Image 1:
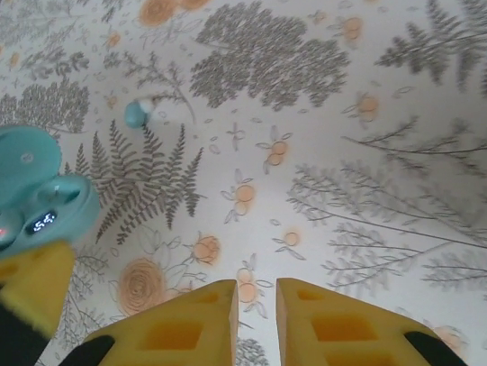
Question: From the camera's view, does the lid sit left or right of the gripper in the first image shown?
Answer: Left

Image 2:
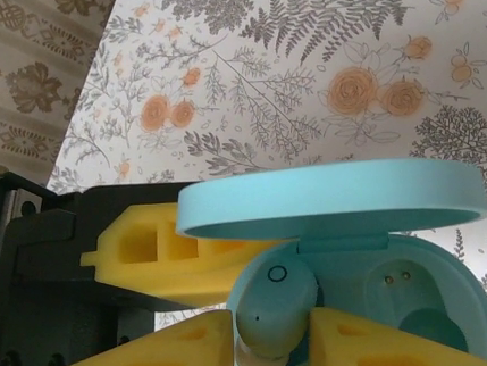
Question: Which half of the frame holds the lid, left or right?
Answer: Right

